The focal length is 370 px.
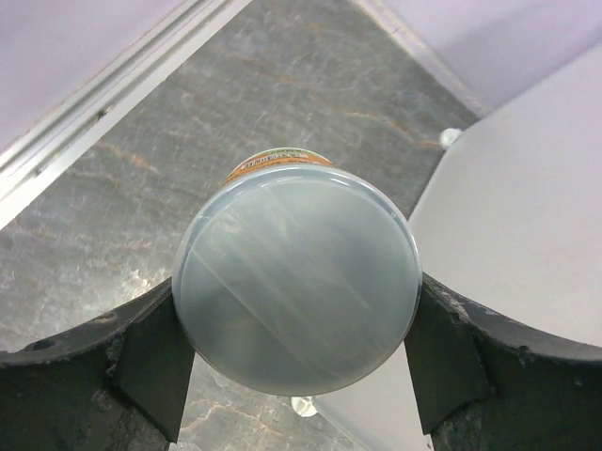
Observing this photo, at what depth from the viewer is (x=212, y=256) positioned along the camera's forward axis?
0.340 ft

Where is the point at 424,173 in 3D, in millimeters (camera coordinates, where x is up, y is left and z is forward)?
(72, -165, 515)

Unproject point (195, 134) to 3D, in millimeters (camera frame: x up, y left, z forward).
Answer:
(106, 131, 429)

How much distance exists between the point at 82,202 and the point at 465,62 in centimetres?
52.5

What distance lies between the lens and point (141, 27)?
455 millimetres

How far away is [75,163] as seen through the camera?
0.386m

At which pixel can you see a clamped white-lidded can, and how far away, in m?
(296, 282), 0.107 m

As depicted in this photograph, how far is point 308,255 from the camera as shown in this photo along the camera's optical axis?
4.14 inches

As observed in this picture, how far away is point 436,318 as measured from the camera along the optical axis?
10.3 centimetres

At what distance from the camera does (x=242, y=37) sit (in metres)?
0.472

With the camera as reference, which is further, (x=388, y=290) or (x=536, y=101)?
(x=536, y=101)

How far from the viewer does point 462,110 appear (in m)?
0.559

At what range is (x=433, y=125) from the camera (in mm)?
536

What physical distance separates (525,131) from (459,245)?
13.8 centimetres

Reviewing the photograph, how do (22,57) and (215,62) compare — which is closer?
(22,57)

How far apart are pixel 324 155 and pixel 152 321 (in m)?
0.395

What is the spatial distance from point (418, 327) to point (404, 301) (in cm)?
1.5

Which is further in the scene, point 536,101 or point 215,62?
point 215,62
